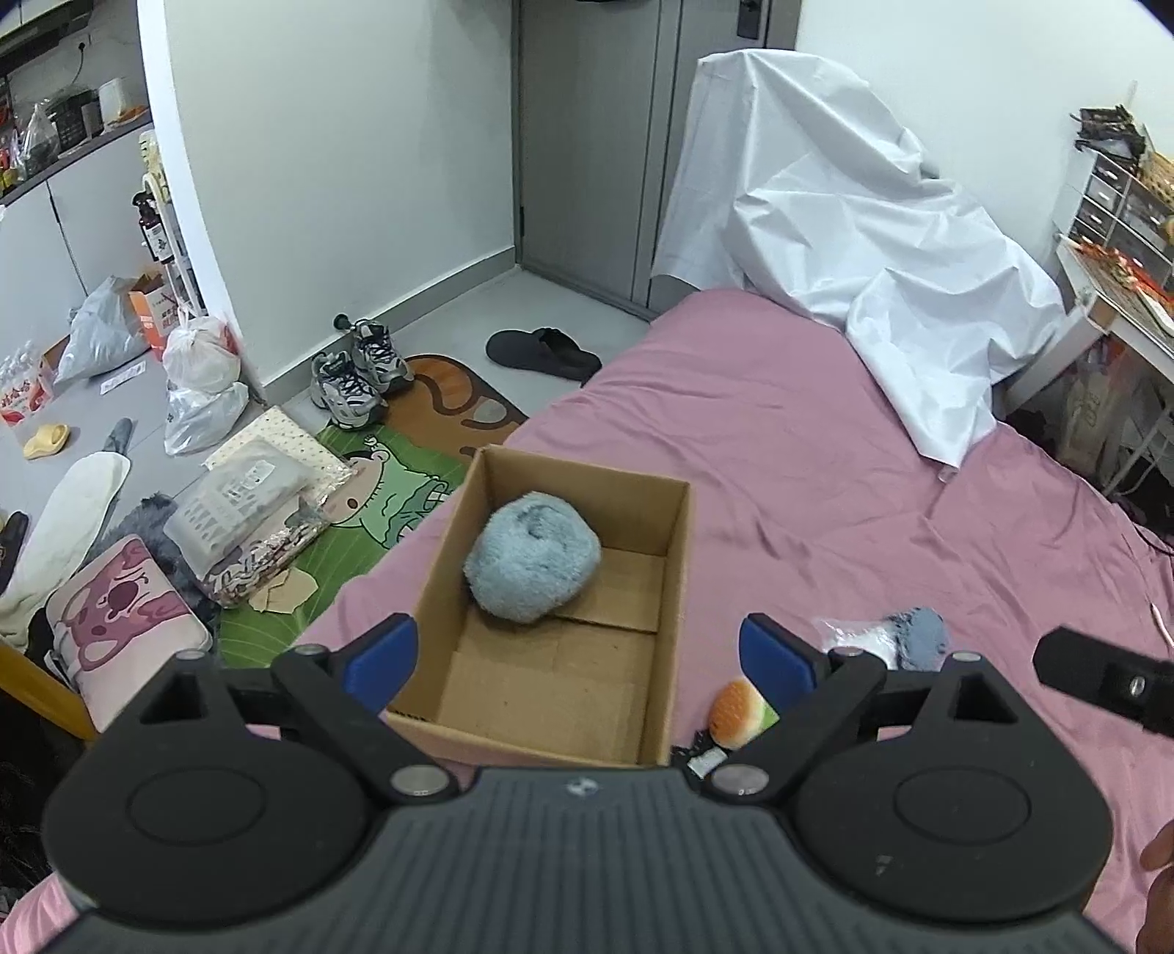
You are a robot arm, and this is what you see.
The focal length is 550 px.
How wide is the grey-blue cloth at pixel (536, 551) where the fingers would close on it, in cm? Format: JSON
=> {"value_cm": 9.2}
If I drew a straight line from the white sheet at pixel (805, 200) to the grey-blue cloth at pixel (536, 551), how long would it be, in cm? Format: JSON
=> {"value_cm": 66.3}
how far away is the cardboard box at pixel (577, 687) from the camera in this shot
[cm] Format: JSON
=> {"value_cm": 36.4}
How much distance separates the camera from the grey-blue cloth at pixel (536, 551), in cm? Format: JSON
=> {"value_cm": 34.8}
